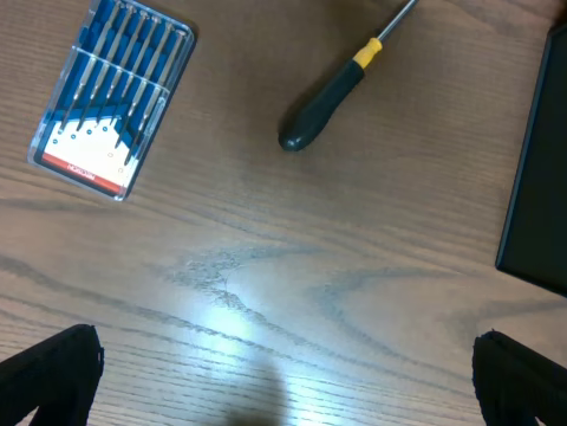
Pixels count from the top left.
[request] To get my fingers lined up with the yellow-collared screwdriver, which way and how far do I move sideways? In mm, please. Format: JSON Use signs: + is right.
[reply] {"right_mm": 12}
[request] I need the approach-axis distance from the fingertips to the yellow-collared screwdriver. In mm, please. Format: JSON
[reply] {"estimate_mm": 192}
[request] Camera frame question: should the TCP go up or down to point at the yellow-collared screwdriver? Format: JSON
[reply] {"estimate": "up"}
